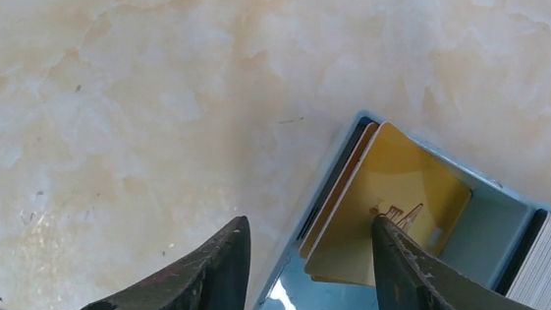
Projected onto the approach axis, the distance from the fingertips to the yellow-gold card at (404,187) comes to 0.6 in.
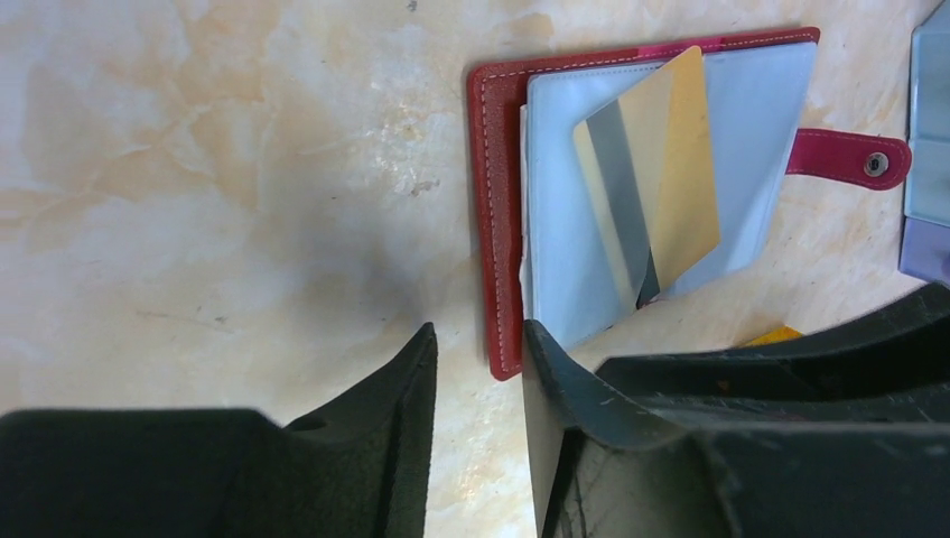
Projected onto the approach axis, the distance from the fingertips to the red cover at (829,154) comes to 3.5 in.
